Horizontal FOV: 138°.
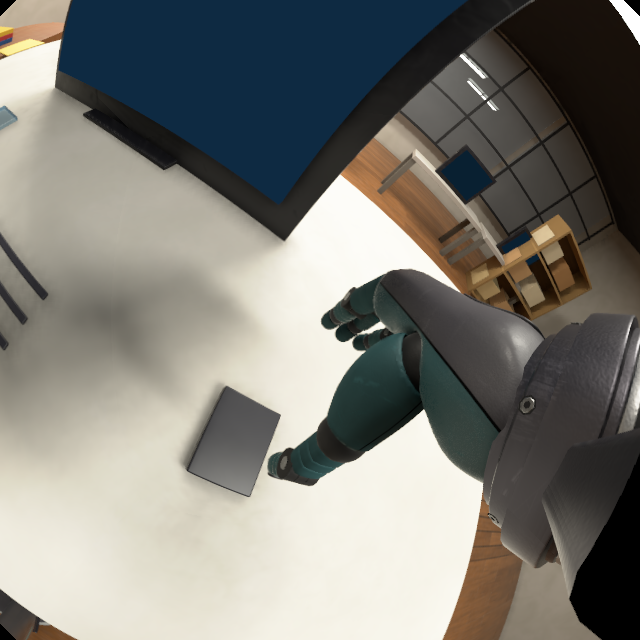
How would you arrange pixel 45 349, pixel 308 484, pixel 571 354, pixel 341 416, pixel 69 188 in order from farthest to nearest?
pixel 69 188, pixel 45 349, pixel 308 484, pixel 341 416, pixel 571 354

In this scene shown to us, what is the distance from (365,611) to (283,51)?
2.404 feet

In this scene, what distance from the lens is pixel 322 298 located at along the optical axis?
41.3 cm

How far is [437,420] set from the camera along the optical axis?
6.3cm

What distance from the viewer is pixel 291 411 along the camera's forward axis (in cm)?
30.7

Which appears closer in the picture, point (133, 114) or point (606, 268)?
point (133, 114)

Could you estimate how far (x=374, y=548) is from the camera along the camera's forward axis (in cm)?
27.5

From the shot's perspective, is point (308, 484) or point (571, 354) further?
point (308, 484)

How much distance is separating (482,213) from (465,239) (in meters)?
2.250

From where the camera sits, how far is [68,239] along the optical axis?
0.700ft

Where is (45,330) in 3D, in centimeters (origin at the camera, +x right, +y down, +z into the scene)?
(-28.7, 1.1, 17.2)

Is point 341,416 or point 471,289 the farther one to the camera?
point 471,289

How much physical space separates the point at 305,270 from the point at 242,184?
169mm

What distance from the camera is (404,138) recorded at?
11.860ft

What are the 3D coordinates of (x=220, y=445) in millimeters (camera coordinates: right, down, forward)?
(-98, 123, 229)

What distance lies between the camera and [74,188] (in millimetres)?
231

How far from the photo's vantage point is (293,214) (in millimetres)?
372

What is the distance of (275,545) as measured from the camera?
0.720 ft

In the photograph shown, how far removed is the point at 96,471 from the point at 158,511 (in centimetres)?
7.1

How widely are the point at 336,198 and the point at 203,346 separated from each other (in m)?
0.459

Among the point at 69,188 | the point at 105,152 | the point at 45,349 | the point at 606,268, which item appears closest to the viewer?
the point at 45,349

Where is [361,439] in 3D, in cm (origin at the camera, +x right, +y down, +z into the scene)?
(1.5, 4.3, 8.8)

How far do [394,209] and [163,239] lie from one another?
9.137 ft
